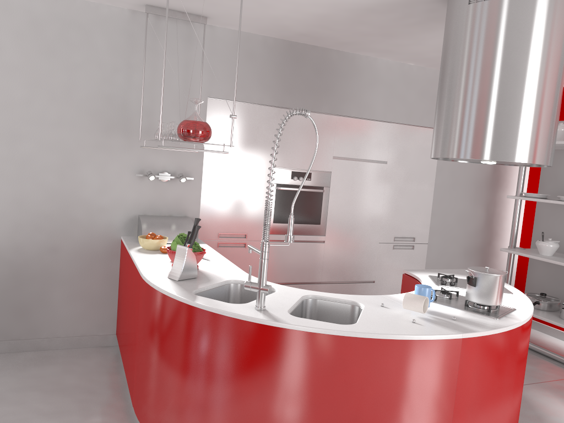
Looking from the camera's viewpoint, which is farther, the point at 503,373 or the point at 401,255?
the point at 401,255

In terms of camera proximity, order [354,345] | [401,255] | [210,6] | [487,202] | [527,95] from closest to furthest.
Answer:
1. [354,345]
2. [527,95]
3. [210,6]
4. [401,255]
5. [487,202]

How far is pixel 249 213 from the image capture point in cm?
422

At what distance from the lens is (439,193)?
5.00 metres

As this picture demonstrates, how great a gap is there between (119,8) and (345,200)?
2466mm

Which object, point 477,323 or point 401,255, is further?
point 401,255

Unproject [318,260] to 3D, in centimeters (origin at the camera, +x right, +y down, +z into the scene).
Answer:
(34, 46, 454)

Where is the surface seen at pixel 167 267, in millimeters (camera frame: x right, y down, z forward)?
(-677, 333, 2878)

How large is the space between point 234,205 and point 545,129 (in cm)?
244

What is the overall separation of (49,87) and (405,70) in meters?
3.10

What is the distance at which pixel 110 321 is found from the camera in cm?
387

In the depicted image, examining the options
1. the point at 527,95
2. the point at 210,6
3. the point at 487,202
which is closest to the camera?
the point at 527,95

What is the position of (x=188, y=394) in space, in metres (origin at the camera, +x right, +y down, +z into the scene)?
(-0.44, 0.85, 2.28)

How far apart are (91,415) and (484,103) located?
2779 millimetres

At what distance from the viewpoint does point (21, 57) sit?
342 cm

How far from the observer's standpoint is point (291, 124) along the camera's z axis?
4.27 m

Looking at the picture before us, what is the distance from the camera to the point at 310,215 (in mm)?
4453

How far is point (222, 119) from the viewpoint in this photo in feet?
13.2

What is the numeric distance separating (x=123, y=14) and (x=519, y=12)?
8.86 ft

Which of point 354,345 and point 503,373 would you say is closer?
point 354,345

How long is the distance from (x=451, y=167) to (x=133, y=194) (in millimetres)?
3162

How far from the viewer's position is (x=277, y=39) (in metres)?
4.13

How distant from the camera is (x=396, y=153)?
4.73m
